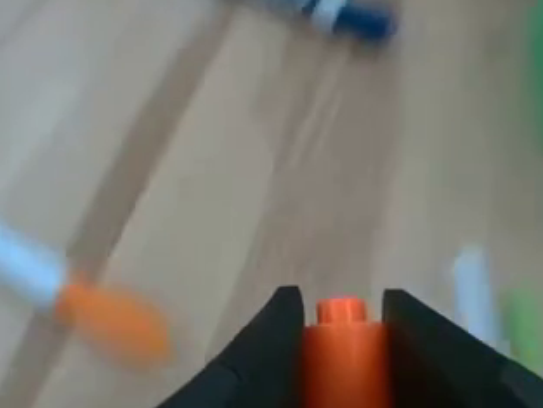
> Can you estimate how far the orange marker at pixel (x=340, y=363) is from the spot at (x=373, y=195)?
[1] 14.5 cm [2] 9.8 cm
[1] 14.5 cm
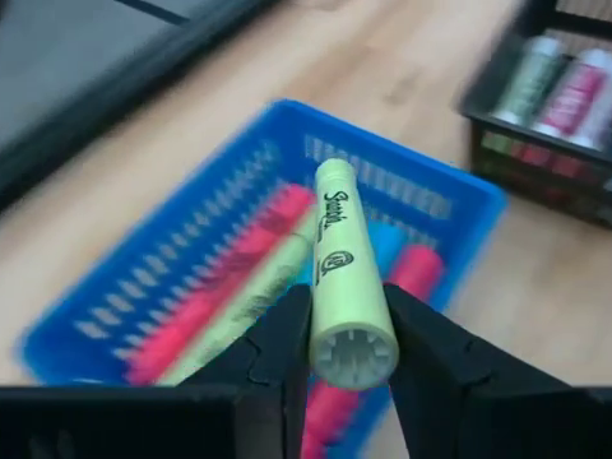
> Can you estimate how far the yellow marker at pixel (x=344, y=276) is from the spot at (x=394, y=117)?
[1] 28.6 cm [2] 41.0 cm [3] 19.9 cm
[3] 19.9 cm
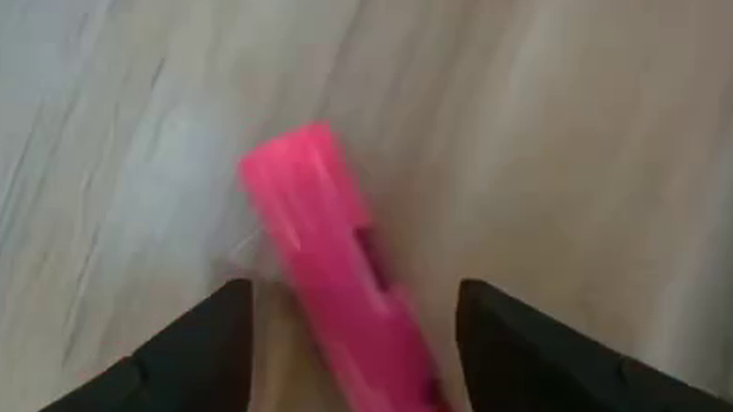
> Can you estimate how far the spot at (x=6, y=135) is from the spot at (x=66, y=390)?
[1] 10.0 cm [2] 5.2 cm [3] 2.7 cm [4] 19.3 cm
[2] 5.2 cm
